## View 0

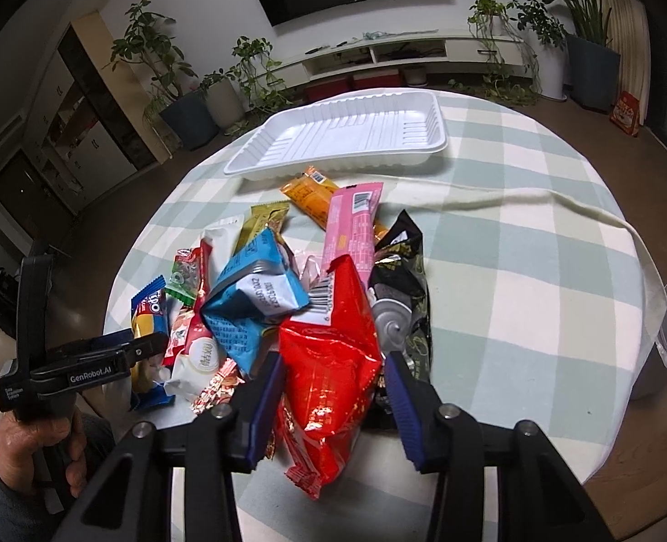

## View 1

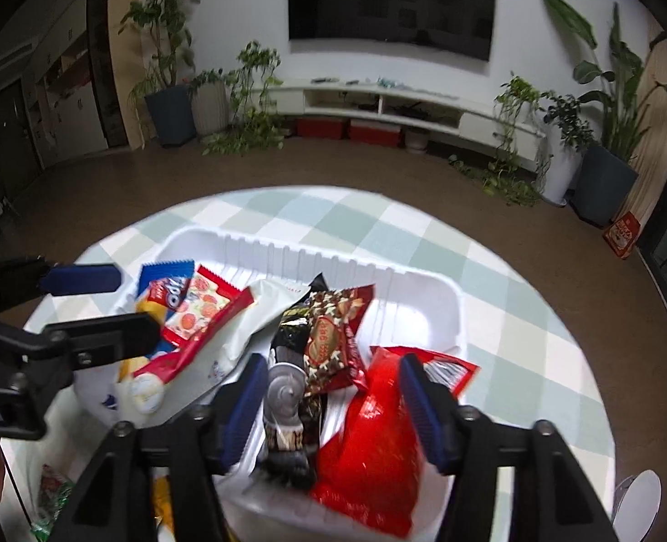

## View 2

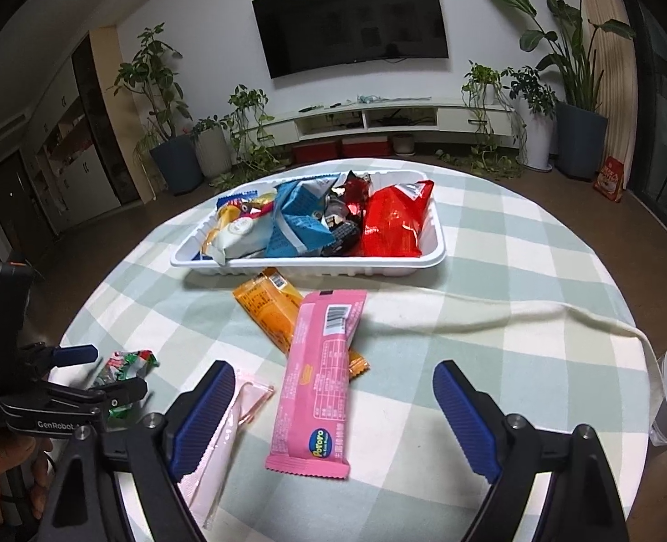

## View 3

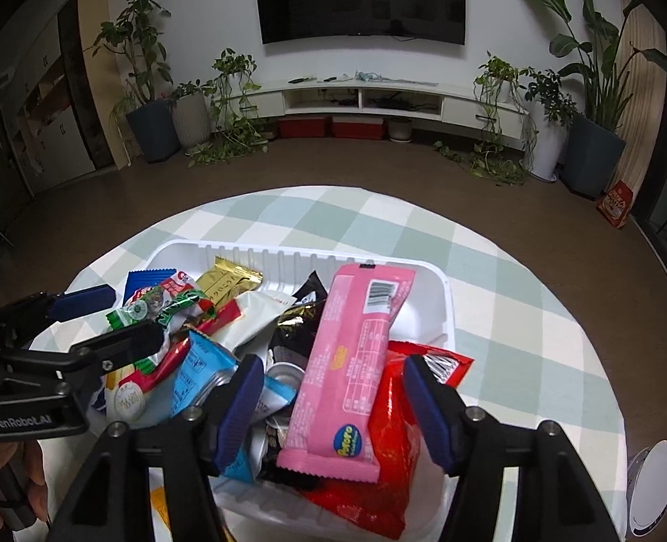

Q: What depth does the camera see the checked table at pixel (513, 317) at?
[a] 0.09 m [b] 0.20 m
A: [b]
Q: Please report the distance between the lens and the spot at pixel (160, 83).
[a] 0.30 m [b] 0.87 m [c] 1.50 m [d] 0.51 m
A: [c]
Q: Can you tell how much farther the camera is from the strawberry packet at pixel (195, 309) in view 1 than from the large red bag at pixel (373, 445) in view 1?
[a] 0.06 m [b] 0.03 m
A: [a]
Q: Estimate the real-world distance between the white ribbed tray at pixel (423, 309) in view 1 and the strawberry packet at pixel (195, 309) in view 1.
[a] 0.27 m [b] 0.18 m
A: [b]
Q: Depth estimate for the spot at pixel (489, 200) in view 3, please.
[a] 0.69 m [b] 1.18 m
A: [b]
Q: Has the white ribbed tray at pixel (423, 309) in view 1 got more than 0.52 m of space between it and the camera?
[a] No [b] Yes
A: [a]
